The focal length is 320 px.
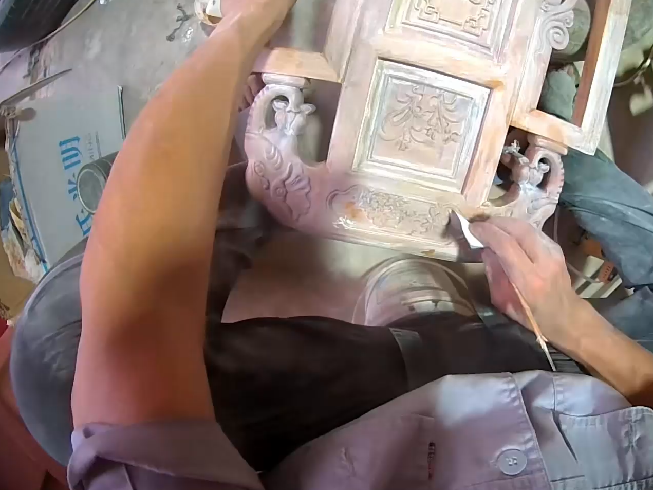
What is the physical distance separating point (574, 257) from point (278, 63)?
2.203 ft

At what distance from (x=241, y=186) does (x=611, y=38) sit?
0.467 meters

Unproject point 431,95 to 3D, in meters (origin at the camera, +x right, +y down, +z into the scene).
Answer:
(0.097, -0.147, 0.271)

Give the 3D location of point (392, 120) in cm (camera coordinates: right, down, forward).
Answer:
(6.1, -12.3, 29.1)

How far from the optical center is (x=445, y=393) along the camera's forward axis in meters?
0.191

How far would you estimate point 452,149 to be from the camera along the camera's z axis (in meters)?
0.293

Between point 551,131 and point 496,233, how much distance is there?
13.9cm

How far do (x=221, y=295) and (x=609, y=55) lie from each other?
48.9cm

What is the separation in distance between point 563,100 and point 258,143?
436 millimetres

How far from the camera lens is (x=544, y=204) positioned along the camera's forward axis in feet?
0.971

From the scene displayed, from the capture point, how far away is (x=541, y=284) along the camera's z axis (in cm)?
22.5

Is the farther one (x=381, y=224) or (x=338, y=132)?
(x=381, y=224)

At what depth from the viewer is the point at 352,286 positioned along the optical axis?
23.88 inches

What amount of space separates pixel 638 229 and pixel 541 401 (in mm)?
305

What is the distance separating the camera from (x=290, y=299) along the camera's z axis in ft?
2.169

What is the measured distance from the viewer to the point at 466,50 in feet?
0.802

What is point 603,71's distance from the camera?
0.209 metres

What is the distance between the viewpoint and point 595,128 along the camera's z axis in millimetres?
242

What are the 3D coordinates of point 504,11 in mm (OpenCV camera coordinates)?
(163, -235, 212)
